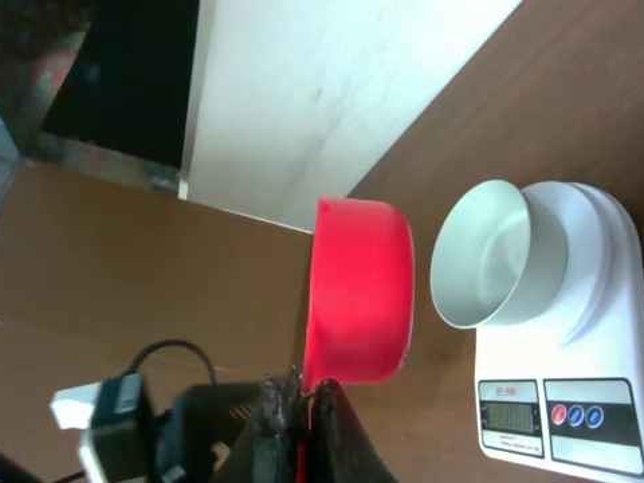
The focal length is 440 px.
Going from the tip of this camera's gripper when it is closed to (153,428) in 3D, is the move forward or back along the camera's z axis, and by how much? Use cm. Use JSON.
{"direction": "forward", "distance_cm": 16.7}

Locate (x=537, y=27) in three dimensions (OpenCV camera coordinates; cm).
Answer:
(24.4, -24.3, 49.6)

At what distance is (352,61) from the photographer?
2.194 ft

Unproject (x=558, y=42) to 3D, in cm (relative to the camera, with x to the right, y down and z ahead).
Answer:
(24.5, -20.6, 45.3)

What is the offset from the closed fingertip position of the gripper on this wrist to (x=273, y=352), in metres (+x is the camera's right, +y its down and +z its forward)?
(-0.120, 0.240, 0.986)

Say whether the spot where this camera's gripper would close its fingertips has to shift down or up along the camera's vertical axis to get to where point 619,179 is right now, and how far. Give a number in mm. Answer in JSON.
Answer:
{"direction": "up", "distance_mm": 83}

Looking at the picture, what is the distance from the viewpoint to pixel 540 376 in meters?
0.332

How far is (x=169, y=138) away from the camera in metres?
1.081

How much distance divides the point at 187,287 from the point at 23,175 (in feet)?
1.636

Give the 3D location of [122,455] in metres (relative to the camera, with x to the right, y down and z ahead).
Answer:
(-0.105, 0.112, 0.224)

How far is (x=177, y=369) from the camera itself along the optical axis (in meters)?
1.000

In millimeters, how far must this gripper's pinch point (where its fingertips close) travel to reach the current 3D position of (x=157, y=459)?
214

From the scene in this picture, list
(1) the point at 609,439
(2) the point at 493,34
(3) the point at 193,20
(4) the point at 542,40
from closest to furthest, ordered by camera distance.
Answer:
(1) the point at 609,439, (4) the point at 542,40, (2) the point at 493,34, (3) the point at 193,20

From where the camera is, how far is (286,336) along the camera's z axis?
110.6 centimetres

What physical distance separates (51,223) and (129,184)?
0.207 metres

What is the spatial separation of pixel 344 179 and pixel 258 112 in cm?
24.6

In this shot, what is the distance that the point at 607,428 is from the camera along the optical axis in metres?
0.278

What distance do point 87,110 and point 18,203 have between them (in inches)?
11.13

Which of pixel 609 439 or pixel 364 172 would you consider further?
pixel 364 172

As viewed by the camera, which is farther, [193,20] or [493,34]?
[193,20]

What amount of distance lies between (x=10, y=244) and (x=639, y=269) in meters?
1.171

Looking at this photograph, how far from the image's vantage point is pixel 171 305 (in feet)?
3.433

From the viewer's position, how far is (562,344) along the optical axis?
31.5 cm

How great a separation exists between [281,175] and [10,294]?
2.178 ft

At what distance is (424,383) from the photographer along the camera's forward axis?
0.514 meters

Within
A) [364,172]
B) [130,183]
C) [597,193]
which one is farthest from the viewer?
[130,183]
